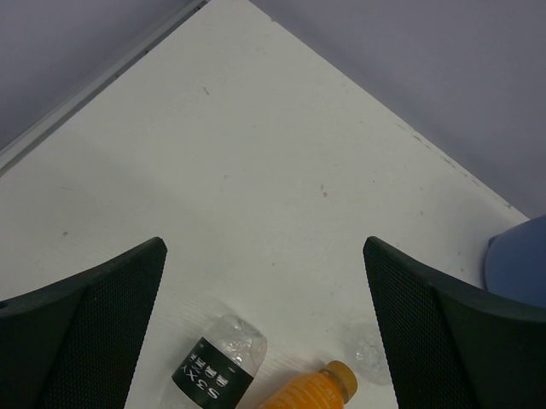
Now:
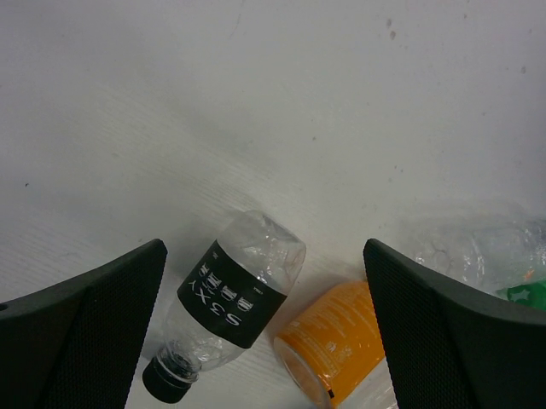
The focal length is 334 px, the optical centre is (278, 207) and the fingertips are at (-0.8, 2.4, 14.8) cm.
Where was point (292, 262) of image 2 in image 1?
[256, 350]
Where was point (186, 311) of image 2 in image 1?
[178, 388]
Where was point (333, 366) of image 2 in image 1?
out of view
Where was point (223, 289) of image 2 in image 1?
[207, 368]
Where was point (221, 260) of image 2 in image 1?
[205, 348]
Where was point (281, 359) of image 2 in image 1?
out of view
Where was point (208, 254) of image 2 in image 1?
[196, 346]
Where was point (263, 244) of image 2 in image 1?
[235, 336]
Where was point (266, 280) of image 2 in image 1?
[237, 362]
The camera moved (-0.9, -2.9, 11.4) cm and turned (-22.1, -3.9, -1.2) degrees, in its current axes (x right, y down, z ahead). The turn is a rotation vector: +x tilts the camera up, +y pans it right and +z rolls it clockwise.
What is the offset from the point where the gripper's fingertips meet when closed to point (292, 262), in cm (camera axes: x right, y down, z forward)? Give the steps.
Same point in image 1: (256, 350)
Lens distortion: small
With the camera's turn undone = (256, 350) rotated by (22.1, 3.9, 1.2) degrees = (278, 213)
Disparity in y = 213 - 262 = -49 px
Pixels from centre = 213 - 207 = 6 px
Depth = (focal length * move down - pixels from centre * move ahead) / disparity = (334 * (-2.9) - 6 * 11.4) / (-49) = (-968.6 - 68.4) / (-49) = -1037 / (-49) = 21.2 cm
Right of the camera = (x - centre x) * depth / focal length = (292 - 278) * 21.2 / 334 = 0.9 cm
Down from the camera = (y - centre y) * depth / focal length = (262 - 207) * 21.2 / 334 = 3.5 cm
From the fingertips = (right, down, depth) - fingertips = (0.9, 3.5, 21.2) - (-0.8, 2.4, 14.8) = (1.7, 1.1, 6.4) cm
Would the fingertips close on that exact spot? no
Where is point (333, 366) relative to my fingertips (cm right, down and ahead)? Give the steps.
Same point in image 1: out of view, so can't triangulate
Depth ~ 21.6 cm
Right of the camera = (x - centre x) * depth / focal length = (333 - 278) * 21.6 / 334 = 3.6 cm
Down from the camera = (y - centre y) * depth / focal length = (366 - 207) * 21.6 / 334 = 10.3 cm
From the fingertips = (right, down, depth) - fingertips = (3.6, 10.3, 21.6) - (-0.8, 2.4, 14.8) = (4.4, 7.9, 6.8) cm
Would the fingertips close on that exact spot? no
